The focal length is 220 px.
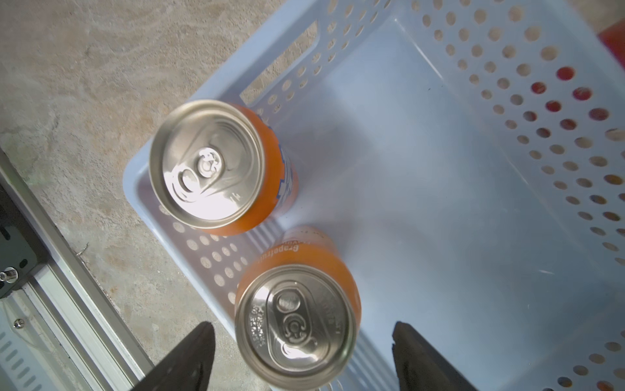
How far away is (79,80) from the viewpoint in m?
0.231

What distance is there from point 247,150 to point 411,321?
0.680 ft

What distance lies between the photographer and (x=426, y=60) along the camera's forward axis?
0.198 m

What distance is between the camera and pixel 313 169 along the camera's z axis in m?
0.210

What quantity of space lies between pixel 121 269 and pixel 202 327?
214 mm

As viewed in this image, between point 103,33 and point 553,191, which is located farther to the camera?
point 103,33

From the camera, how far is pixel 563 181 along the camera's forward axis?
16.8cm

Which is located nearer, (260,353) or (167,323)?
(260,353)

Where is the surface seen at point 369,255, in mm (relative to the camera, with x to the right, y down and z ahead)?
(63, 43, 208)

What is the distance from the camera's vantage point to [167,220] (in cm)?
14.8

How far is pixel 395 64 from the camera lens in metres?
0.200

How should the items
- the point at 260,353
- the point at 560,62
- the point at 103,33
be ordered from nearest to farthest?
the point at 260,353
the point at 560,62
the point at 103,33

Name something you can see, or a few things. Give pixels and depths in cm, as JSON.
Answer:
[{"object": "blue-label can", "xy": [206, 162], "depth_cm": 10.1}, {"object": "grapefruit can", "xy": [298, 318], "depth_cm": 9.8}]

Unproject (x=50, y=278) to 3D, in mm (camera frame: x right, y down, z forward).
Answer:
(-274, 71, 237)

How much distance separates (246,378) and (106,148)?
26.6cm

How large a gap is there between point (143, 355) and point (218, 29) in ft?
1.065

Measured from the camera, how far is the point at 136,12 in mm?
225

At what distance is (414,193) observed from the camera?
0.202m
